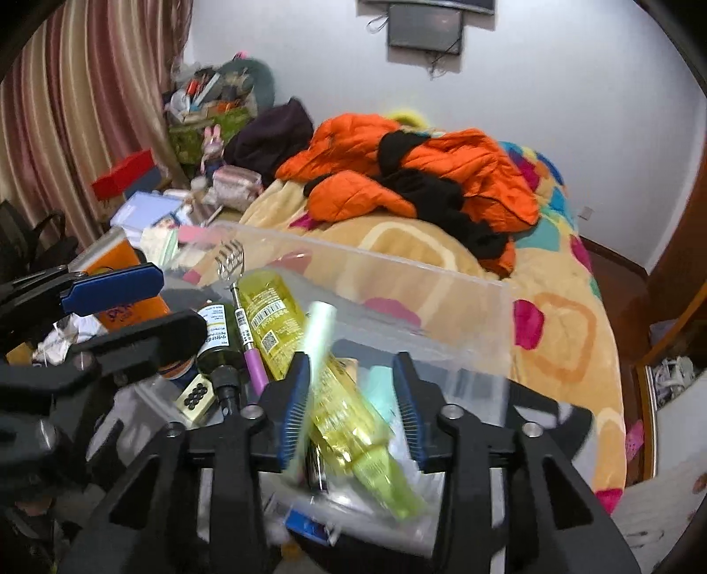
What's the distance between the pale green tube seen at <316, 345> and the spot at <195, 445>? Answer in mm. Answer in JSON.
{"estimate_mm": 99}
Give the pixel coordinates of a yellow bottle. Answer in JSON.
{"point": [283, 327]}
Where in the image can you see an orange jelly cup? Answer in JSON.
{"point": null}
